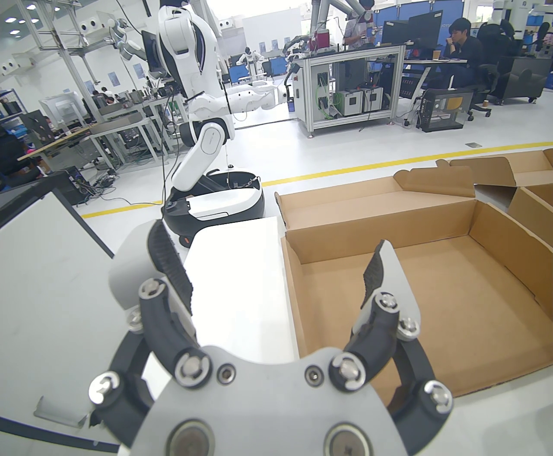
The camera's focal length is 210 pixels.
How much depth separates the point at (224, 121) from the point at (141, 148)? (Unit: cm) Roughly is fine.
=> ~233 centimetres
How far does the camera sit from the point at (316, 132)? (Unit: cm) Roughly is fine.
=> ~295 centimetres
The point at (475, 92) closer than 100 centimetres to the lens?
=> no
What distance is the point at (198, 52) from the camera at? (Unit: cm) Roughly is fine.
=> ~91 centimetres
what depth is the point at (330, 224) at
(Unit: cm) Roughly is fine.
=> ~32 centimetres
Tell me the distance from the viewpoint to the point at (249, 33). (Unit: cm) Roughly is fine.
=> ~403 centimetres
